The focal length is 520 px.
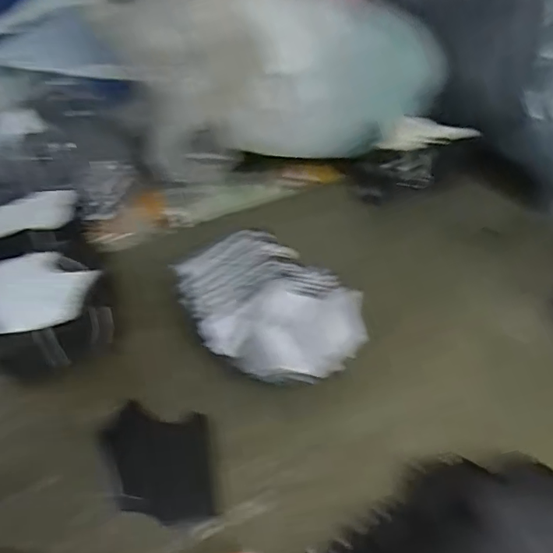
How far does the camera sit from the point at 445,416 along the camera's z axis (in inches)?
20.27

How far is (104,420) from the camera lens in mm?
503

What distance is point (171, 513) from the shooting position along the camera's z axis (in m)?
0.438

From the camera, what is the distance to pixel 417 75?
2.513ft

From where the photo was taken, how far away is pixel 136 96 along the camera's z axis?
81.3 centimetres

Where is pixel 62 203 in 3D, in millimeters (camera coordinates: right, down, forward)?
(-271, -92, 644)

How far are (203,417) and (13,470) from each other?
6.98 inches

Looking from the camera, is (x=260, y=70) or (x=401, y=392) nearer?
(x=401, y=392)

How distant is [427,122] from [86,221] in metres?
0.517

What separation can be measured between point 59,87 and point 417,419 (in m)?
0.694

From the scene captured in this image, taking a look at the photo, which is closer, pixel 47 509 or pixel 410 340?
pixel 47 509

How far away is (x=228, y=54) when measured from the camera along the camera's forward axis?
2.012 ft

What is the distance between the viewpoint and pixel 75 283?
494 mm

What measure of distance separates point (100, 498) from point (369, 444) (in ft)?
0.816

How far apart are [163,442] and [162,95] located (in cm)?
50.9

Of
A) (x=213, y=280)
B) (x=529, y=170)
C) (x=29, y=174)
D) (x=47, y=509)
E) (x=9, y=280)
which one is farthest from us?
(x=529, y=170)

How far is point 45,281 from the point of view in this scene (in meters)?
0.496

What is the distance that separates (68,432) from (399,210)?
0.562 metres

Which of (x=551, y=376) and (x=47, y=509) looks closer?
(x=47, y=509)

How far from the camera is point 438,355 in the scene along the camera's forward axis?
1.826 feet

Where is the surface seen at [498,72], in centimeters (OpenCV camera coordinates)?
(32.0, -29.4, 75.5)

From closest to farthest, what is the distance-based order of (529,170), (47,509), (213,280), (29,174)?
(47,509)
(213,280)
(29,174)
(529,170)

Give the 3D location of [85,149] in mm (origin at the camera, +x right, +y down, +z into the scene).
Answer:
(-274, -181, 728)
